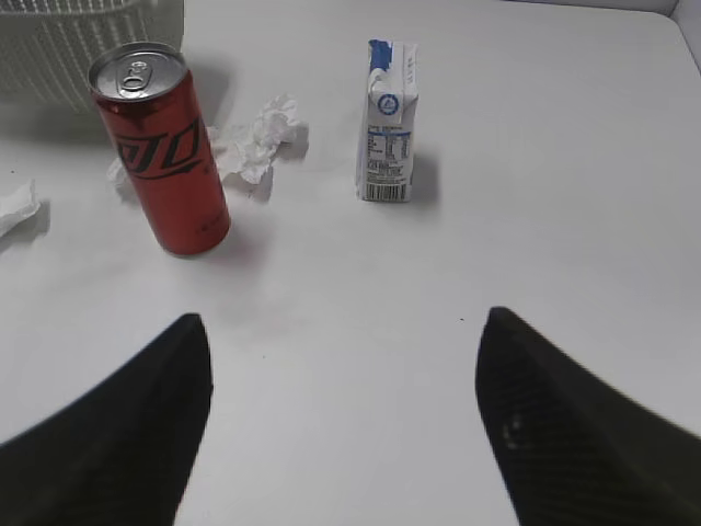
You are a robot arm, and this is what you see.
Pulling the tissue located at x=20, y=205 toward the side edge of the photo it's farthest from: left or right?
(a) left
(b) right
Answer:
b
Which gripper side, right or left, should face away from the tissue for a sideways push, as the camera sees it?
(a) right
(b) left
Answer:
a
